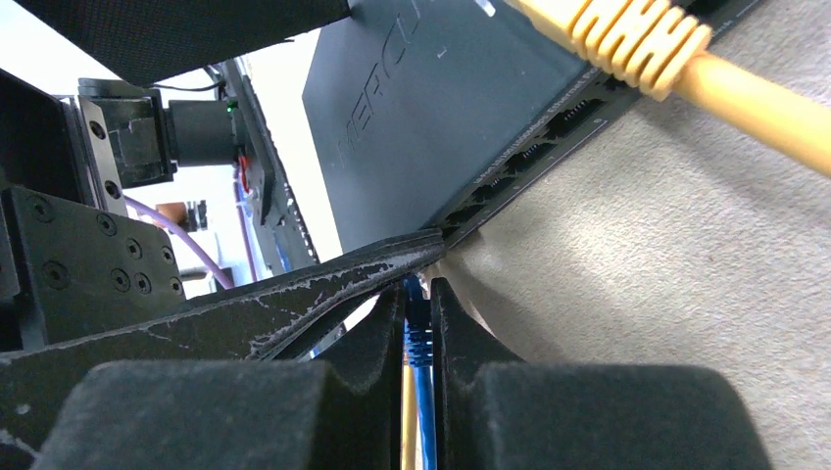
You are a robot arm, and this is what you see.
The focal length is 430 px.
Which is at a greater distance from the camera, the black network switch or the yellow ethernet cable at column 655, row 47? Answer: The black network switch
